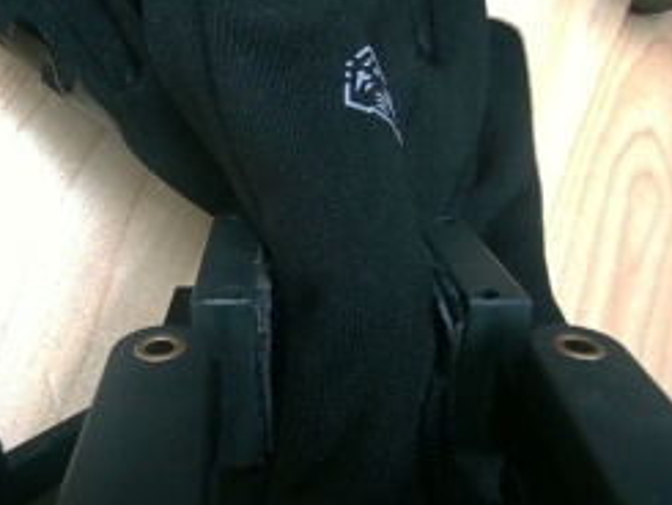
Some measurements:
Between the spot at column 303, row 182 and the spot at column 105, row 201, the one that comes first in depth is the spot at column 303, row 182.
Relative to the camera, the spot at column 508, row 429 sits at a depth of 8.3 centimetres.
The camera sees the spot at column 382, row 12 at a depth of 11.0 centimetres.
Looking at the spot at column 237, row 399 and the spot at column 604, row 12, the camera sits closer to the spot at column 237, row 399.
